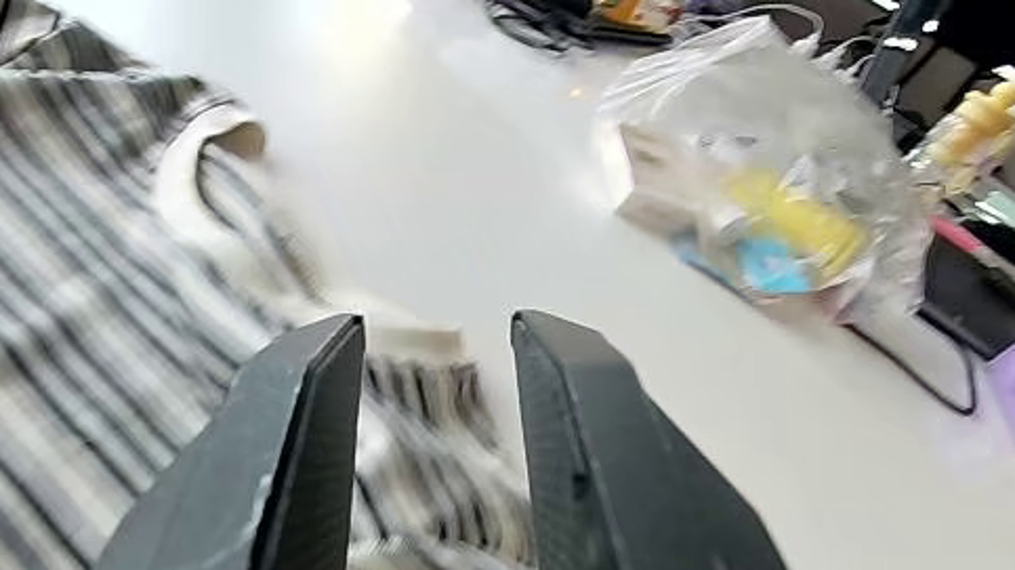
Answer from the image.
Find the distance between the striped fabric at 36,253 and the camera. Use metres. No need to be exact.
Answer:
roughly 0.21 m
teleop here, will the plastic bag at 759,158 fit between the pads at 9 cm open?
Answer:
no
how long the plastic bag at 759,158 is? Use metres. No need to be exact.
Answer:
roughly 0.29 m
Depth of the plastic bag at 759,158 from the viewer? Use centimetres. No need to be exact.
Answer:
roughly 48 cm
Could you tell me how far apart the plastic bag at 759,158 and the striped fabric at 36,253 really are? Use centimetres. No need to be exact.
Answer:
roughly 47 cm
